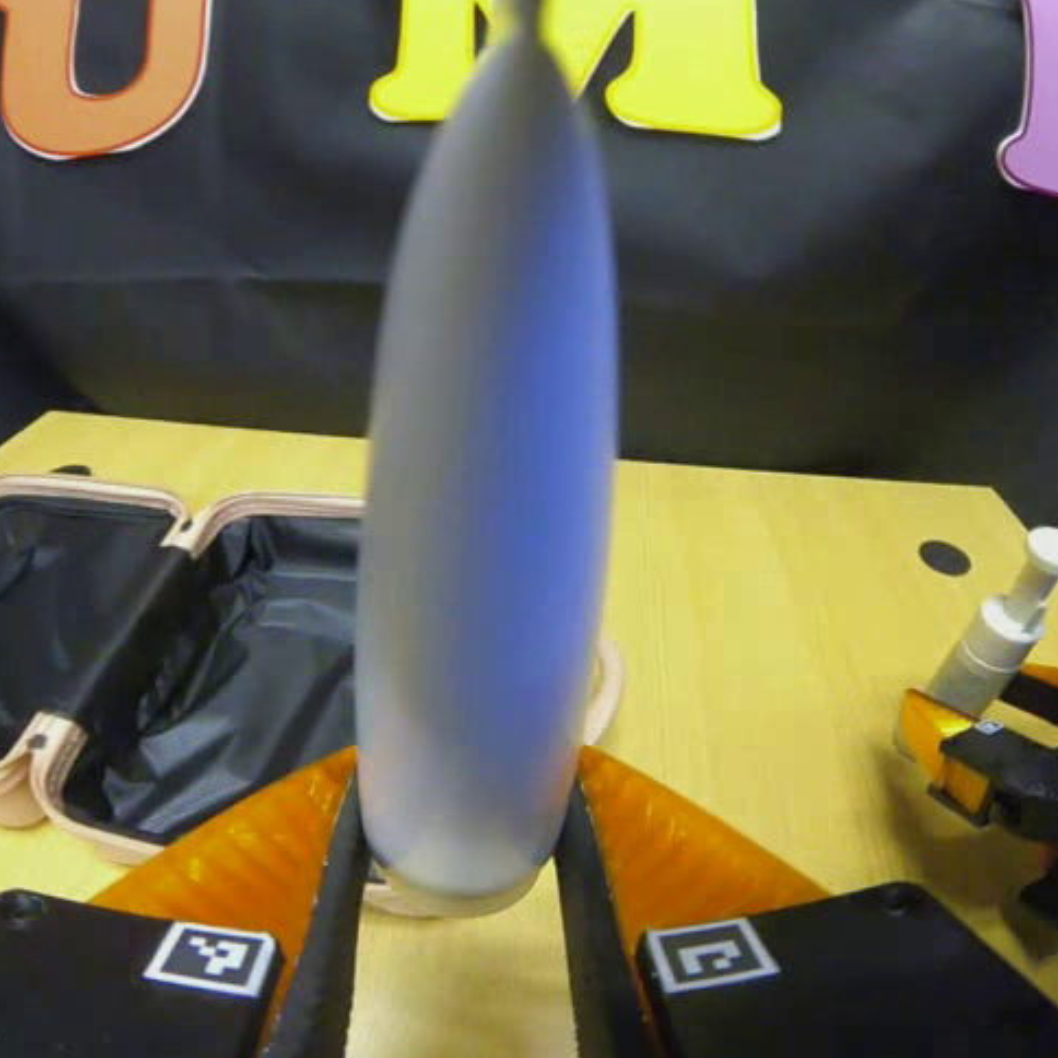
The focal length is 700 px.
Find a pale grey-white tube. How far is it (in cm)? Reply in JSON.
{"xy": [492, 363], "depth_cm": 6.7}
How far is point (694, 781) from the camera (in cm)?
34.0
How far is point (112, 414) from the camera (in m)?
0.74
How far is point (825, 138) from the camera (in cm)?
47.0
